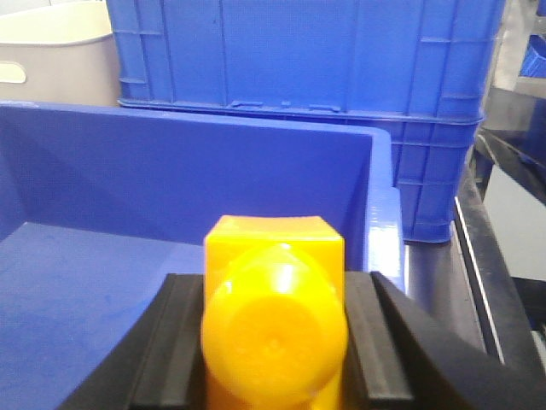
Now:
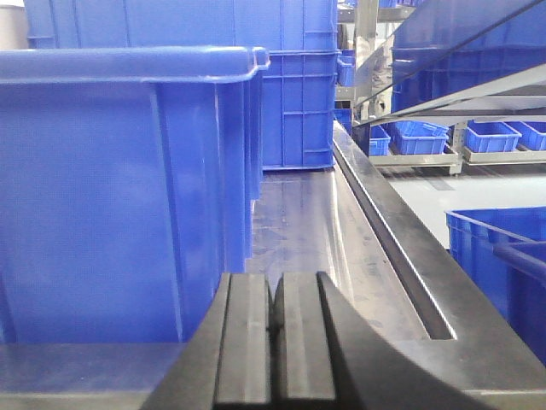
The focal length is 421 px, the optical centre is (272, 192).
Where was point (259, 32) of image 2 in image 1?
[382, 93]
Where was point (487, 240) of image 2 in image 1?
out of view
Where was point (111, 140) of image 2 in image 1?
out of view
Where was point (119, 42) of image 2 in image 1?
[216, 92]
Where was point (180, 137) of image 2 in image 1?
out of view
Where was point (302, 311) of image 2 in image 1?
on the gripper
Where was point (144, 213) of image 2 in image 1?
out of view
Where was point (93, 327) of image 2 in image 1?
out of view
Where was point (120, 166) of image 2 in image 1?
out of view
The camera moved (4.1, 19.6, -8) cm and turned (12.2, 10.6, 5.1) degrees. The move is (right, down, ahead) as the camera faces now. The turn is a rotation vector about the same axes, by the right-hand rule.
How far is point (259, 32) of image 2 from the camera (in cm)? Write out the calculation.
Match in image 1: (382, 93)
Lens distortion: small
With the camera's turn undone = (382, 93) rotated by (-12.2, -10.6, -5.1) degrees = (295, 181)
Disparity in y = 181 - 32 = 149 px
Pixels from centre = 181 - 192 = -11 px
Depth = (focal length · move down - pixels from centre · move ahead) / disparity = (421 · 19.6 - (-11) · (-8)) / 149 = (8251.6 - 88) / 149 = 8163.6 / 149 = 54.8 cm
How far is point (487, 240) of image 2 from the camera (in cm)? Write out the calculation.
Match in image 1: out of view, so can't triangulate
Depth by eye ≈ 80.9 cm
